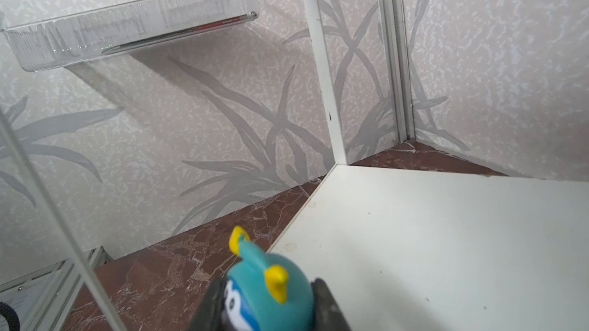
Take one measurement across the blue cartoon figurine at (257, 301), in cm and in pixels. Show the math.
Actual span ~ 2.5 cm
Endpoints: (224, 298), (313, 307)
Apparent span = sqrt((313 - 224)**2 + (307 - 298)**2) = 89 px
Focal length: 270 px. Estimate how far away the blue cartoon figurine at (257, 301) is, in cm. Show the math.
Distance from the camera = focal length * actual span / apparent span = 270 * 2.5 / 89 = 7.6 cm
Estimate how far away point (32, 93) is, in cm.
48.8
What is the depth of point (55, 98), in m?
0.498
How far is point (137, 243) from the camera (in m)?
0.592
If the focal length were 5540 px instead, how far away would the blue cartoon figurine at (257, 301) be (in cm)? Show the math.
Distance from the camera = focal length * actual span / apparent span = 5540 * 2.5 / 89 = 155.6 cm
